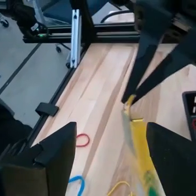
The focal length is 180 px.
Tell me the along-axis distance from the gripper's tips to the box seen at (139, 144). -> About 1.0 cm along the axis.
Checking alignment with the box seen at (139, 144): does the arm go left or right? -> Right, no doubt.
